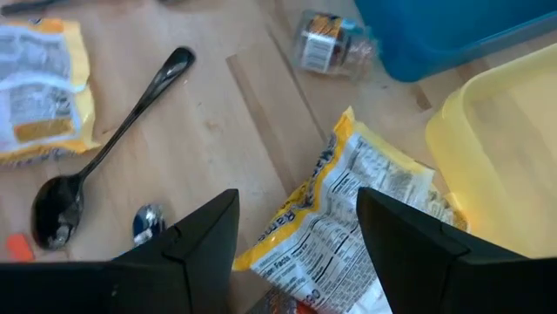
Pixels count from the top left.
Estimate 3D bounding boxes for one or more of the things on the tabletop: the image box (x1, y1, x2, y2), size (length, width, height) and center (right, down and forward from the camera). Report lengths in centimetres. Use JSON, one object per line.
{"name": "small clear plastic bottle", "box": [292, 10, 378, 79], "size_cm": [5.7, 3.6, 4.1], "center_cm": [4.1, -7.5, 21.0]}

